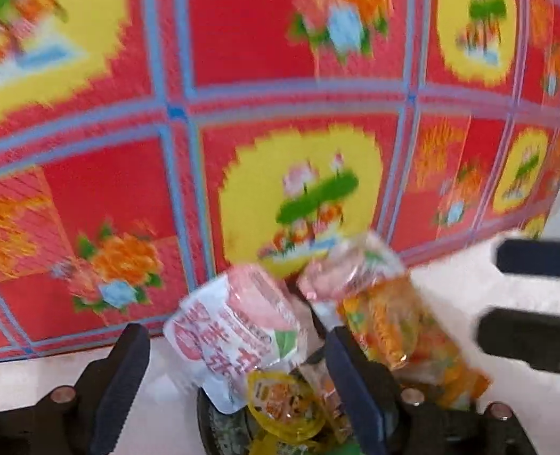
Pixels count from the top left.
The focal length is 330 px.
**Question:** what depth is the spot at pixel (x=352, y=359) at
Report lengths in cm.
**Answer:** About 9.7 centimetres.

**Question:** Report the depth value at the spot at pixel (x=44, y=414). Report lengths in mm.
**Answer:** 56 millimetres or so.

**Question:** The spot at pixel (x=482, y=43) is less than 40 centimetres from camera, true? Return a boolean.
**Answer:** true

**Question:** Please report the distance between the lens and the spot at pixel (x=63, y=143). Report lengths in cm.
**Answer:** The camera is 12.5 centimetres from the spot at pixel (x=63, y=143).

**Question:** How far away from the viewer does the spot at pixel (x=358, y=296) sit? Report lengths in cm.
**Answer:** 19.1 centimetres, roughly.

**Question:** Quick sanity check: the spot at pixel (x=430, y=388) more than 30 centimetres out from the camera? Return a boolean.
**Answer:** false

